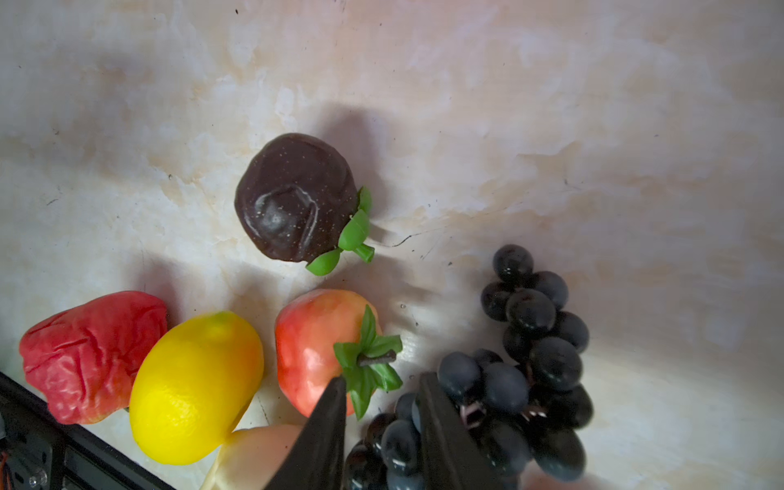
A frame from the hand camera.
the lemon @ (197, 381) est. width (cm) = 6.0
